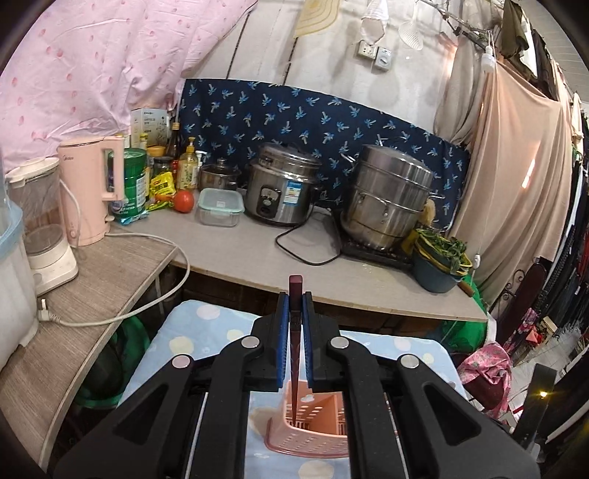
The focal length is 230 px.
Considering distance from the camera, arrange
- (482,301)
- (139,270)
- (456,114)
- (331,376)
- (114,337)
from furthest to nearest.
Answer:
(482,301)
(456,114)
(114,337)
(139,270)
(331,376)

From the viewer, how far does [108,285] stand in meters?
0.32

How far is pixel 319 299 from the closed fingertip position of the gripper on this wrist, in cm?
41.4

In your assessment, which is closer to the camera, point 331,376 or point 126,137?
point 331,376

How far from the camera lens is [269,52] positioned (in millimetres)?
817

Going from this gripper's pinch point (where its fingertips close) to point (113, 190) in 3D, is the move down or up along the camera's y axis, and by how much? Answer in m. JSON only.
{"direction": "up", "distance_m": 0.153}

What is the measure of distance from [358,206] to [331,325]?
65.5 cm

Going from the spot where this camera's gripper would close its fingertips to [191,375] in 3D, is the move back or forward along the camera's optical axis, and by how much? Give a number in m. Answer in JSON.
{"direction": "back", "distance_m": 0.073}

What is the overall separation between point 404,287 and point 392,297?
0.10 meters

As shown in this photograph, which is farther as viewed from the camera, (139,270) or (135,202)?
(135,202)

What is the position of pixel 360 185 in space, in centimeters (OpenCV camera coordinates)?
(21.0, -17.3, 69.7)

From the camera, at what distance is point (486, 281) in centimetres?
99.3

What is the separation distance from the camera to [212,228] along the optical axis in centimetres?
67.0

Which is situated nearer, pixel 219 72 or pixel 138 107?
pixel 138 107

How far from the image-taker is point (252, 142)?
0.94 metres

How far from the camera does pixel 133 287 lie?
338mm

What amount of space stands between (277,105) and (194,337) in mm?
905

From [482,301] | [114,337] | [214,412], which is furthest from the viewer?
[482,301]

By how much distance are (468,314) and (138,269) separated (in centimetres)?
97.8

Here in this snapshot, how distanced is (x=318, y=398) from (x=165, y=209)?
731 mm

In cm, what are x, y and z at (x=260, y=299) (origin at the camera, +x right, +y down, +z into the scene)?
(-9.5, 16.2, 59.1)

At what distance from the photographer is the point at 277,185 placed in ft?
2.35

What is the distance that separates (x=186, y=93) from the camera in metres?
0.82

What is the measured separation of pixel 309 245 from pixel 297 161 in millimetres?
279

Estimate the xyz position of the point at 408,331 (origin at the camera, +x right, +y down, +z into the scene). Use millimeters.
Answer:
(446, 361, 757)

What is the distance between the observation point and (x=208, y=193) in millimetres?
726

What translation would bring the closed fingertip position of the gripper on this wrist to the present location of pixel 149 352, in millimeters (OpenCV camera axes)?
(-258, 167, 173)
